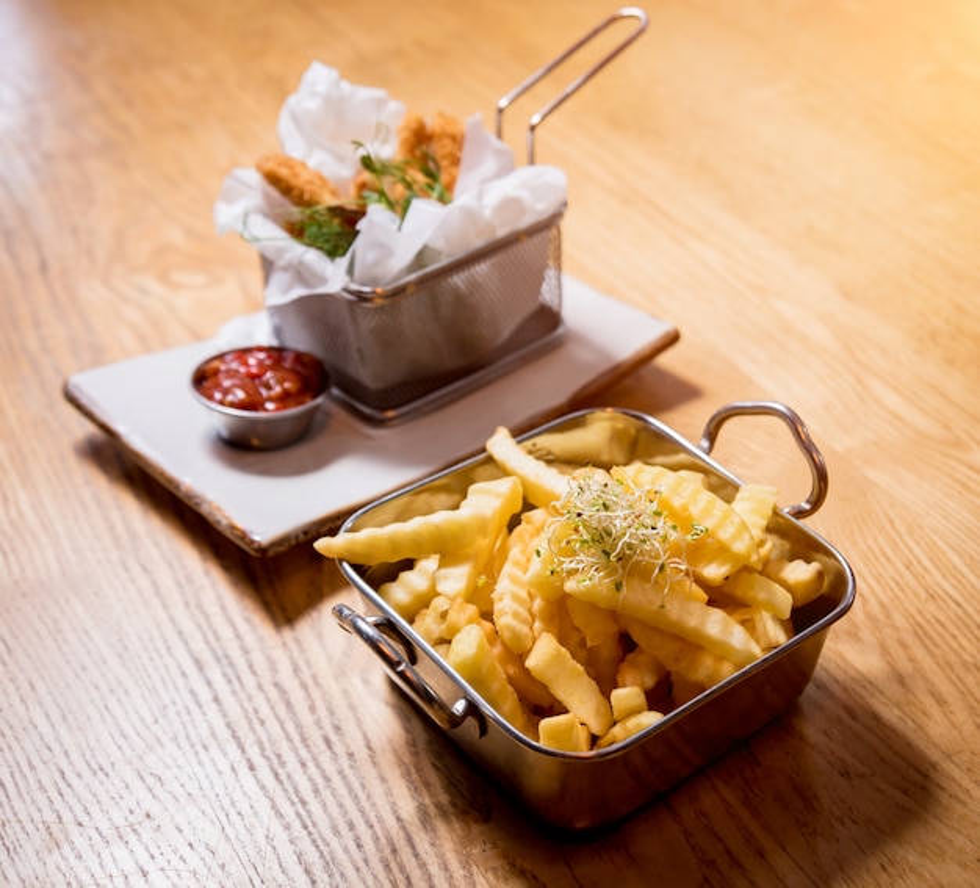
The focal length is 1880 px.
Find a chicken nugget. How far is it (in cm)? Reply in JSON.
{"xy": [298, 180], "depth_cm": 77.7}
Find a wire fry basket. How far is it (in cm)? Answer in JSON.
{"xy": [448, 303], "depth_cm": 76.4}
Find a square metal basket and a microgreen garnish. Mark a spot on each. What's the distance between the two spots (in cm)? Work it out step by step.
Square metal basket: at (681, 727), depth ~ 56.6 cm
Microgreen garnish: at (619, 533), depth ~ 57.3 cm
Offset in the image plane ~ 6.1 cm
Depth offset = 57.3 - 56.6 = 0.7 cm
Total distance = sqrt(offset in the image plane**2 + depth offset**2) = sqrt(6.1**2 + 0.7**2) = 6.1 cm
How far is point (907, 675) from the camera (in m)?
0.636
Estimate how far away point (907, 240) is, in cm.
89.5
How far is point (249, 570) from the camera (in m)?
0.705
